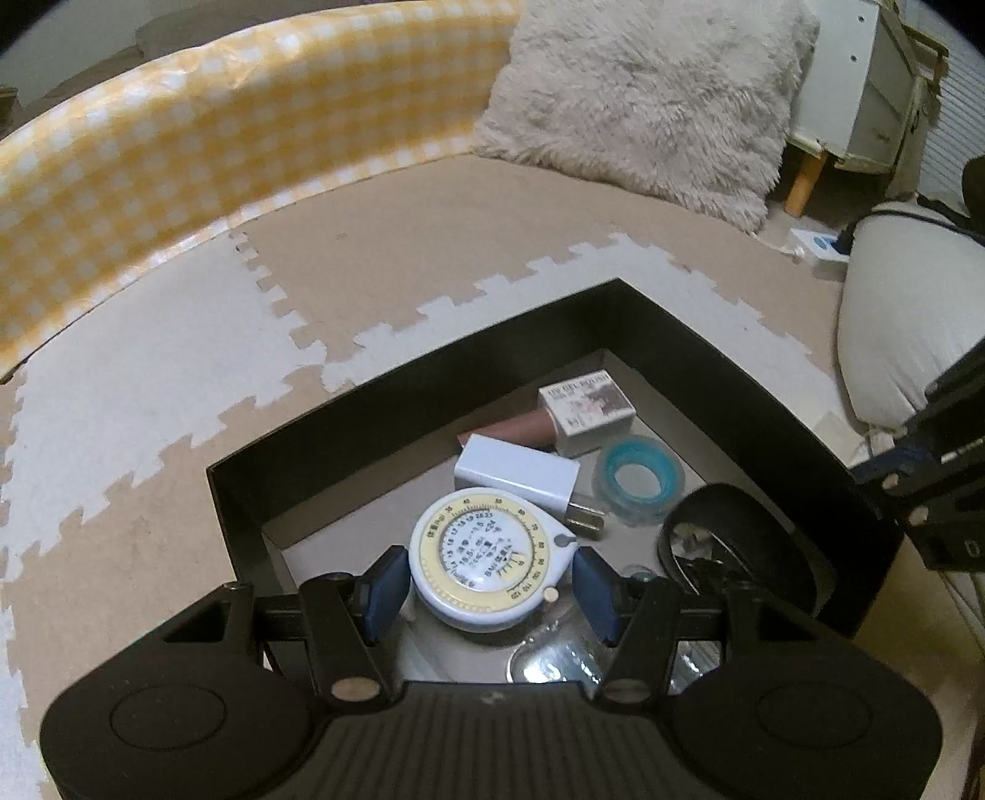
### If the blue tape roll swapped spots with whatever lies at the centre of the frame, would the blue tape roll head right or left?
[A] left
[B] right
[A] left

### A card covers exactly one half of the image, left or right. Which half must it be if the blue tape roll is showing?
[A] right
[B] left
[B] left

